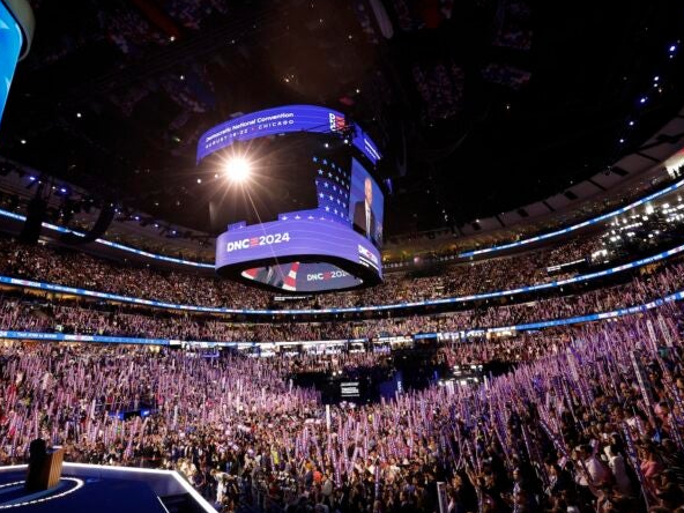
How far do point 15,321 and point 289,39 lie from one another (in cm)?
2463

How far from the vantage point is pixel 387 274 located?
150ft

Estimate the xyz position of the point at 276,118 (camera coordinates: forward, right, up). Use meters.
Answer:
(11.58, -2.01, 4.16)

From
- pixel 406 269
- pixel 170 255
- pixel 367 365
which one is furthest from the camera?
pixel 406 269

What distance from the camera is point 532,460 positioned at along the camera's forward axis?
833cm

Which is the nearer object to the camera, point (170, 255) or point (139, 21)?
point (139, 21)

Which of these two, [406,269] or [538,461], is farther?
[406,269]

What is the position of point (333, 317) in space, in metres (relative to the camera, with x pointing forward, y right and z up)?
(43.36, -1.16, -6.81)

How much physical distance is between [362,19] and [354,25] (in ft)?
3.58

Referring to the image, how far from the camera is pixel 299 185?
12.0 meters

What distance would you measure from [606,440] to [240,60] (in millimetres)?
12524

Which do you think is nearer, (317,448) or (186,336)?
(317,448)

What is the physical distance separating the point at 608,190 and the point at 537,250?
899cm

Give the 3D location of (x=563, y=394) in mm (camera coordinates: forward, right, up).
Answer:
(11262, 6041, -3821)

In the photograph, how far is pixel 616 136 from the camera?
18.7 m

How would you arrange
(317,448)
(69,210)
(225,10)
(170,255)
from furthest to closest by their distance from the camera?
(170,255) > (69,210) > (317,448) > (225,10)

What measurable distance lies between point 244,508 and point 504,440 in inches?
253

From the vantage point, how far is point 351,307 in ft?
134

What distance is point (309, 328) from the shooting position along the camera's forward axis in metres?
41.2

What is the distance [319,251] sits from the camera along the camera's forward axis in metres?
11.2

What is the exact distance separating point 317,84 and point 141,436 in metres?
13.6

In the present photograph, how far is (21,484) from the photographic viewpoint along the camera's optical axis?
26.6 feet

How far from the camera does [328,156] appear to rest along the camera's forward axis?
12.4m
